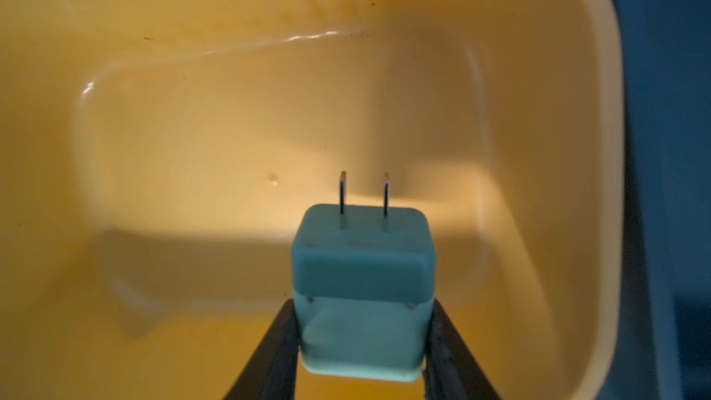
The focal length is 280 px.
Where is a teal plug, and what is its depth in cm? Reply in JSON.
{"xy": [363, 251], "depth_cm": 7.5}
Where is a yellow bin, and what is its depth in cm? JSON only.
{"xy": [177, 71], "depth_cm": 14.9}
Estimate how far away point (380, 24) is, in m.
0.134
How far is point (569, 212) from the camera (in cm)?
9.4
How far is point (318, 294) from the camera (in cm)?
7.8
